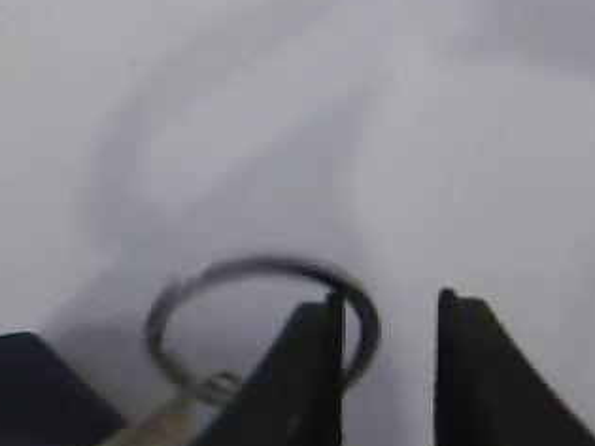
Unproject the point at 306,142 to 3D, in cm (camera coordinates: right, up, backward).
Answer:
(0.2, 2.0, -23.6)

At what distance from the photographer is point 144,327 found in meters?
0.25

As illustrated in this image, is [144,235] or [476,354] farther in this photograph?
[144,235]

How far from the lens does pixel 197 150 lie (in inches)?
9.72

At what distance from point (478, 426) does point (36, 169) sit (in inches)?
7.86

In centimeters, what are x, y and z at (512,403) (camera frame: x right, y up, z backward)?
(2.1, -1.8, -9.0)

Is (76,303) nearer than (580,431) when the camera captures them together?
No

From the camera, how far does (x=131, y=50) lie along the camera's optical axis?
10.07 inches

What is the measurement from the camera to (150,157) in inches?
9.91

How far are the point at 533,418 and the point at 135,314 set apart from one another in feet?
0.57

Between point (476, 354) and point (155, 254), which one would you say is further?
point (155, 254)

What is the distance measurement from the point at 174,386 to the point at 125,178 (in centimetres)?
5.7

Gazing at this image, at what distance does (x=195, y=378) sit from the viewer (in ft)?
0.79

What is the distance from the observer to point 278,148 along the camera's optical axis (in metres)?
0.24

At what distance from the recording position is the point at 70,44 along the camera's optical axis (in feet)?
0.86

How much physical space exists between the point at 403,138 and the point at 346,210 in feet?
0.07

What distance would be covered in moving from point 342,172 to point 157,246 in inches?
2.13

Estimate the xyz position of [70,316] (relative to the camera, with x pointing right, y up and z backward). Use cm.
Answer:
(-6.0, -2.4, -25.7)

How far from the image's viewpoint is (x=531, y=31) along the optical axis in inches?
8.55

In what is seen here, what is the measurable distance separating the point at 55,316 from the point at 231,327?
5.1 cm

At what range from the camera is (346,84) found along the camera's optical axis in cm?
23.4
